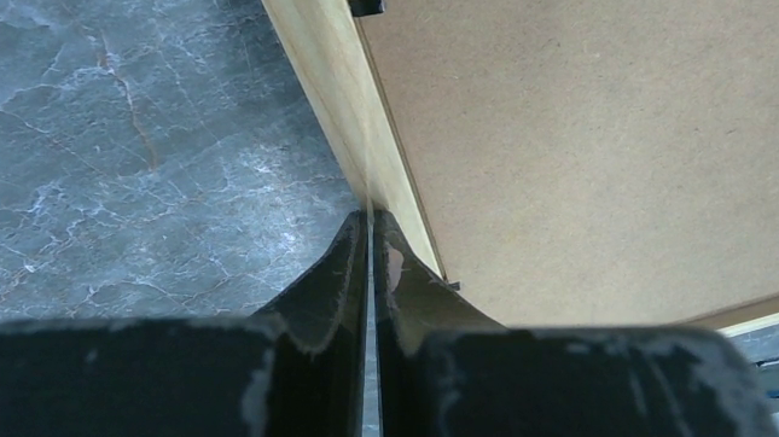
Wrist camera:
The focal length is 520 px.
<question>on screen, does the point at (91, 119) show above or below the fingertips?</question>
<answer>above</answer>
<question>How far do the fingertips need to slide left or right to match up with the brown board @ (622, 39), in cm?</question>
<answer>6.5 to the right</answer>
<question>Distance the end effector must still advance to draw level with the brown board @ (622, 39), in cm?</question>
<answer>2.7</answer>
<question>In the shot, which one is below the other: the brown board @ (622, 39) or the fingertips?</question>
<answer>the fingertips</answer>
